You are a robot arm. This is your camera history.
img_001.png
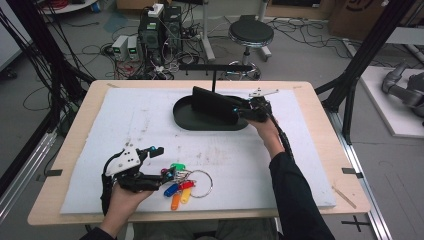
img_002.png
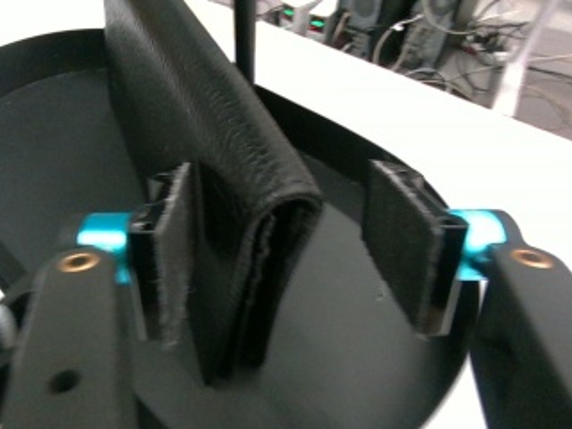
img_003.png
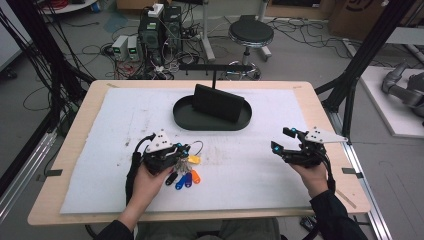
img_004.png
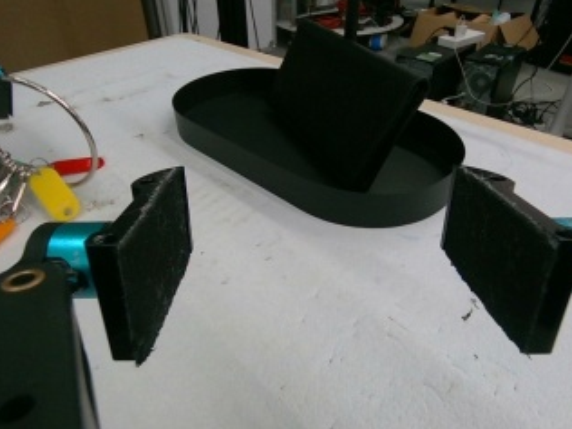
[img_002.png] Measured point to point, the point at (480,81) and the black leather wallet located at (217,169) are 1.674 m apart.
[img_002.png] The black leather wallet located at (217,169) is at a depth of 0.098 m.
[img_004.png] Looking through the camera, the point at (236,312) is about 0.223 m away.
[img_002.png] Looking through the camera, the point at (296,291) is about 0.167 m away.
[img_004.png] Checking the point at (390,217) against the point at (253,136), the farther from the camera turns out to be the point at (253,136).
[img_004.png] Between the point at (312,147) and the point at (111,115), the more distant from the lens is the point at (111,115).
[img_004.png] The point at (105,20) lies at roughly 1.796 m from the camera.
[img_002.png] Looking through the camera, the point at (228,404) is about 0.133 m away.
